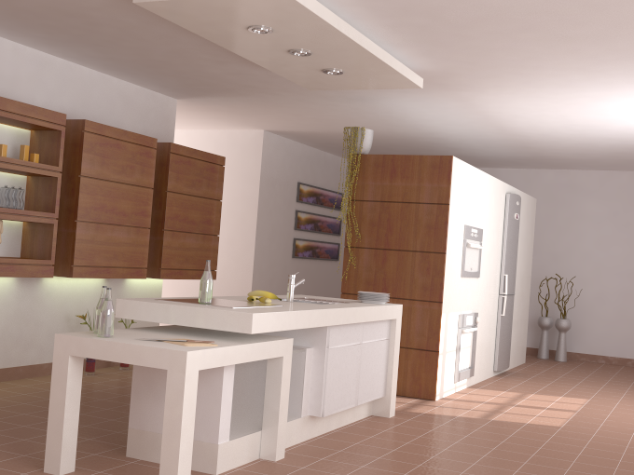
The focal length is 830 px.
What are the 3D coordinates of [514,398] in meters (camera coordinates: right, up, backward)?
(1.71, -1.39, -7.12)

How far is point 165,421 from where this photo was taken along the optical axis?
358cm

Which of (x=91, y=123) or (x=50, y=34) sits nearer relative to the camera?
(x=50, y=34)

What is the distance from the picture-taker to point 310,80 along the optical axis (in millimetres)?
5963

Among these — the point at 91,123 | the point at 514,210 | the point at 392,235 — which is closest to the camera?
the point at 91,123

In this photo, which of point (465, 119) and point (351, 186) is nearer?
point (351, 186)

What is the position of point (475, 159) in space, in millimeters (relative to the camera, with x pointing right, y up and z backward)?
(2037, 1003, -10619)

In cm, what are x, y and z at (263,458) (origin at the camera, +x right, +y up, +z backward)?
(-28, -117, -439)

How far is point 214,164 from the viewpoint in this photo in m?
7.91

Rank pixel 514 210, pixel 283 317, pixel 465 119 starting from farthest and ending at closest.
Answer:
pixel 514 210 > pixel 465 119 > pixel 283 317

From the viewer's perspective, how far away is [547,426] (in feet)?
19.4

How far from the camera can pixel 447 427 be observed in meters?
5.59

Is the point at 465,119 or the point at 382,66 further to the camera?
the point at 465,119

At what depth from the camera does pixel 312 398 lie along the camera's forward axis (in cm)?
492

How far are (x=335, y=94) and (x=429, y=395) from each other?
2654mm

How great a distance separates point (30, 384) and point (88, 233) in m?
1.19

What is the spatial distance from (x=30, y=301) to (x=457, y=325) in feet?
11.5

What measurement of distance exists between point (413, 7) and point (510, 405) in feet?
11.7

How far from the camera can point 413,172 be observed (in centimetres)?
685

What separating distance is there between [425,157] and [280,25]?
2.53 metres

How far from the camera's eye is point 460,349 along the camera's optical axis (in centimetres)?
718

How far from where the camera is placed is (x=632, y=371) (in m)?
9.92

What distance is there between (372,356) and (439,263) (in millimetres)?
1454
